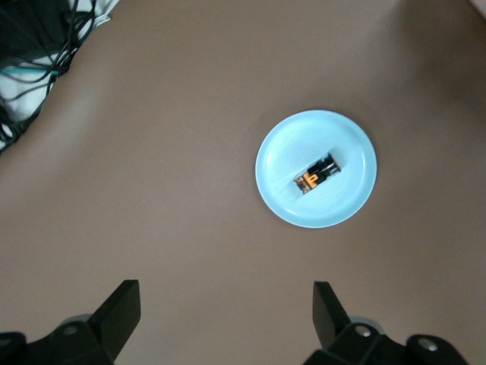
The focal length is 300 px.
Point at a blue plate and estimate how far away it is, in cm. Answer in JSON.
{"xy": [302, 138], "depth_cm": 46.7}
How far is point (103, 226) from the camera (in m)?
0.564
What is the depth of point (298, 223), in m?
0.487
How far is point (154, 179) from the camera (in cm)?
52.9
